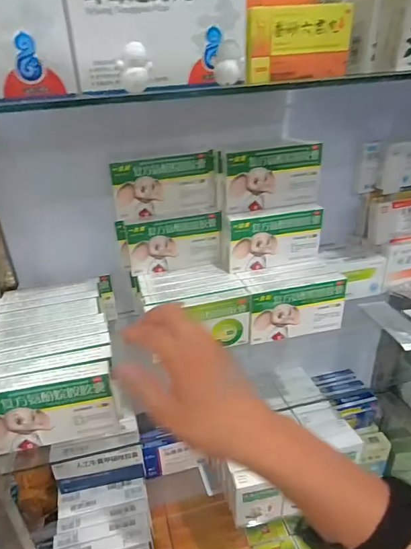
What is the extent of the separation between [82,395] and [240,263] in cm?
27.4

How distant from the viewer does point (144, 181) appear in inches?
20.12

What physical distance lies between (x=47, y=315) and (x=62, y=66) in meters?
0.261

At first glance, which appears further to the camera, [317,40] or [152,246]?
[152,246]

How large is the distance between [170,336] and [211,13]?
293 mm

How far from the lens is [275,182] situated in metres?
0.521

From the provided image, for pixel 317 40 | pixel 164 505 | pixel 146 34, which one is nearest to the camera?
pixel 146 34

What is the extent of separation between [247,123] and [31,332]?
15.52 inches

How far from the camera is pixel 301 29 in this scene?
0.408 metres

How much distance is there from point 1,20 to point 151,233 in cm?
26.7

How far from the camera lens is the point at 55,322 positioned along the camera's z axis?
43.9 cm

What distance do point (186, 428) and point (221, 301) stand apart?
0.198m

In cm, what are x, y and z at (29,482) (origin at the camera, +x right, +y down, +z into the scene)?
(-27.5, 32.4, 55.9)

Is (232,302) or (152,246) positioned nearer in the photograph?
(232,302)

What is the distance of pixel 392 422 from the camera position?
0.834 metres

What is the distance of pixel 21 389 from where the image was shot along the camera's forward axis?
337 mm

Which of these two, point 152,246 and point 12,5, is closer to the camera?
point 12,5

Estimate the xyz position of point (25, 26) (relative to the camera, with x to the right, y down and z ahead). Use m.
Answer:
(-0.152, -0.204, 0.334)

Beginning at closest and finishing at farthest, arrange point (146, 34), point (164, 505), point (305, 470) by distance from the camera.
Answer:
point (305, 470), point (146, 34), point (164, 505)

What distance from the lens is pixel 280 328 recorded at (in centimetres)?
51.0

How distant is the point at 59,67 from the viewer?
35.4 cm

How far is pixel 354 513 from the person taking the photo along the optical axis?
267 mm

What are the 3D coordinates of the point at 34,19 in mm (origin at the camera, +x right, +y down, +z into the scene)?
(-144, -210, 335)
